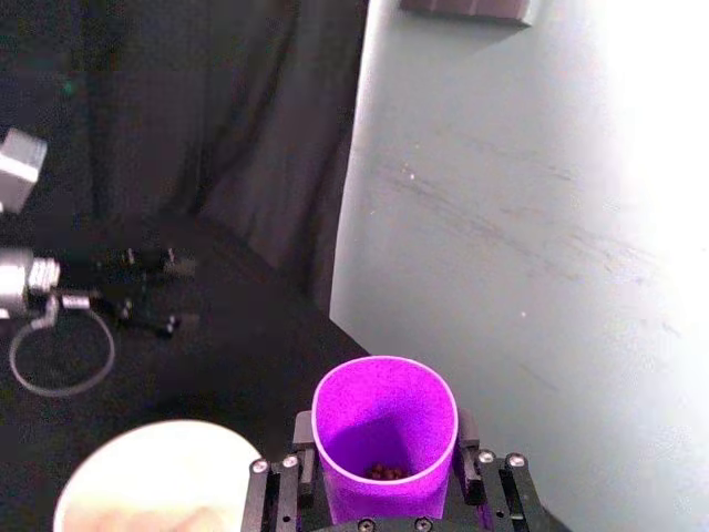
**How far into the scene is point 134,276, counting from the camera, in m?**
Roughly 0.442 m.

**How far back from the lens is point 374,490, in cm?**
Point 374,490 sits about 13.0 cm away.

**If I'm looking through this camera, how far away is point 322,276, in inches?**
It's roughly 38.3 in from the lens.

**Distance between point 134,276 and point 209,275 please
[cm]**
Just about 27.0 cm.

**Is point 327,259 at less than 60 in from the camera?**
Yep.

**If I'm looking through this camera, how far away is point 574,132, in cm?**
Depth: 64.2 cm.

